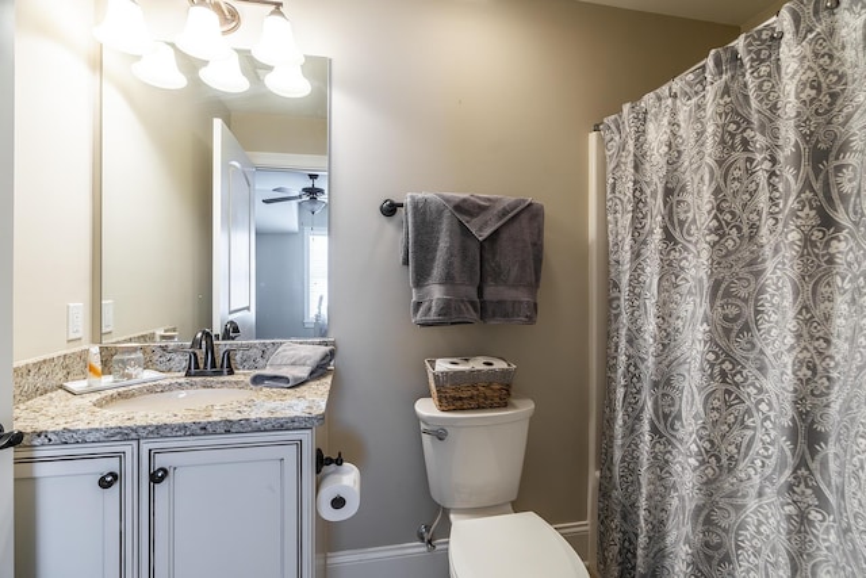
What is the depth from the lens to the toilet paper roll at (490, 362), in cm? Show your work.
Edges: (470, 362), (507, 362)
True span parallel to the image plane ≈ 13.7 cm
Apparent span = 507 - 470 = 37 px
Focal length ≈ 370 px
Depth = focal length * true span / apparent span = 370 * 13.7 / 37 = 137.0 cm
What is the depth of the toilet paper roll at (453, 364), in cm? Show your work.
Edges: (434, 365), (471, 363)
True span parallel to the image plane ≈ 13.4 cm
Apparent span = sqrt((471 - 434)^2 + (365 - 363)^2) = 37 px
Depth = focal length * true span / apparent span = 370 * 13.4 / 37 = 134.0 cm
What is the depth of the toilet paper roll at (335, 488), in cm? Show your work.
Edges: (343, 462), (343, 521)
True span parallel to the image plane ≈ 15.3 cm
Apparent span = 521 - 462 = 59 px
Depth = focal length * true span / apparent span = 370 * 15.3 / 59 = 95.9 cm
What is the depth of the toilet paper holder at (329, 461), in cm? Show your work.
Edges: (315, 461), (343, 461)
True span parallel to the image plane ≈ 7.9 cm
Apparent span = 343 - 315 = 28 px
Depth = focal length * true span / apparent span = 370 * 7.9 / 28 = 104.4 cm
